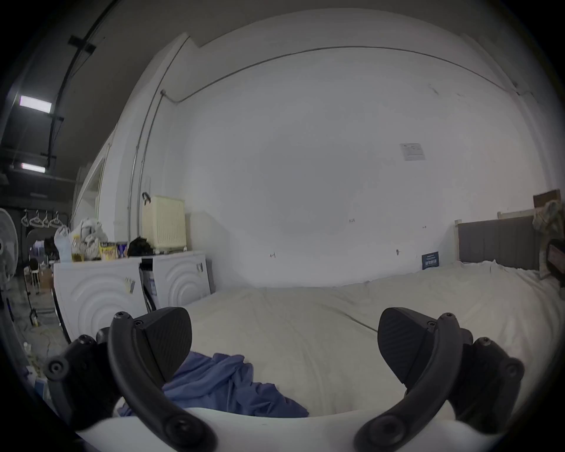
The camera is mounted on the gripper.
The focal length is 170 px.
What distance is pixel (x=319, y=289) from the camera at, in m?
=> Pixel (x=319, y=289) has a depth from the camera of 1.045 metres.
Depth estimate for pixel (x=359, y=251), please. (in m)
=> In this image, the depth of pixel (x=359, y=251) is roughly 1.160 metres.
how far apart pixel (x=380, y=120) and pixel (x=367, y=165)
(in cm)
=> From pixel (x=380, y=120) to pixel (x=367, y=165) it is 49.9 centimetres.
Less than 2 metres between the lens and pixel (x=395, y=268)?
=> Yes.
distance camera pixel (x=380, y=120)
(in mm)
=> The camera sees pixel (x=380, y=120) at a depth of 1140 millimetres.
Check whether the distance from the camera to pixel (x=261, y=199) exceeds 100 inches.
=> No.
